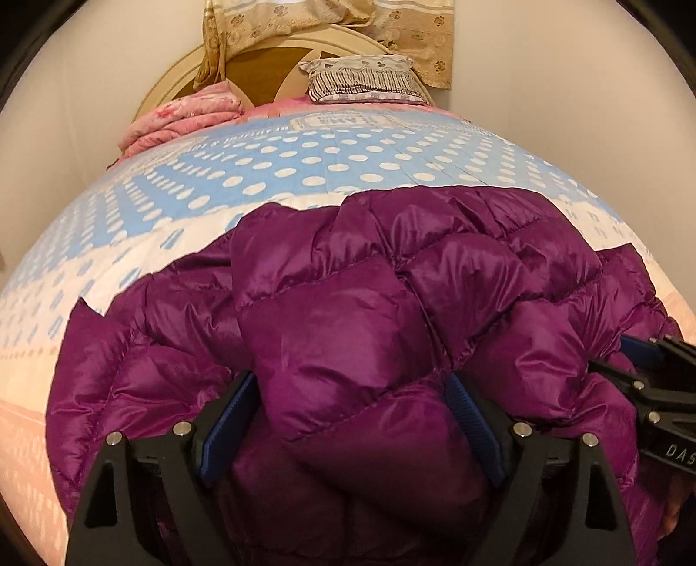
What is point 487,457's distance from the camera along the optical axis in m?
0.060

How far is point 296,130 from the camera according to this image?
0.515 metres

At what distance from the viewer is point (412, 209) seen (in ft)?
0.382

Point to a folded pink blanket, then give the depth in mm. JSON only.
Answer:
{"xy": [182, 122], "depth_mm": 726}

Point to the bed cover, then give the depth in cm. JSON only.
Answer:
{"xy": [304, 160], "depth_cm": 35.2}

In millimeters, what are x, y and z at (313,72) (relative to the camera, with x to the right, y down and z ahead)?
(-177, -1094, 941)

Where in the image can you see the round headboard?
[270, 60]

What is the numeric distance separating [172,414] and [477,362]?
0.410ft

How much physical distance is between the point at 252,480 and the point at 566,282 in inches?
6.44

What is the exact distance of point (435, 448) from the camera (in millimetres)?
68

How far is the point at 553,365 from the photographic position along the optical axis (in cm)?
8.0

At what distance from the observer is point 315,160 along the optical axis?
0.350 m

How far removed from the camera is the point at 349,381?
0.252ft

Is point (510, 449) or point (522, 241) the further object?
point (522, 241)

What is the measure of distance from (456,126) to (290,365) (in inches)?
31.98

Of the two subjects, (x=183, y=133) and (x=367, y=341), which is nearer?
(x=367, y=341)

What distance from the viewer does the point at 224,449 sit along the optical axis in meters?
0.065

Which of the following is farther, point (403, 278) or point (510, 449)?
point (403, 278)

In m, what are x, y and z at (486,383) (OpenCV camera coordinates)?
(0.053, 0.032, 0.091)

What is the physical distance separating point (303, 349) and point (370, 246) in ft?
0.166

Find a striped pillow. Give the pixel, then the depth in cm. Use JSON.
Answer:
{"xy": [360, 80], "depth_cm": 92.8}
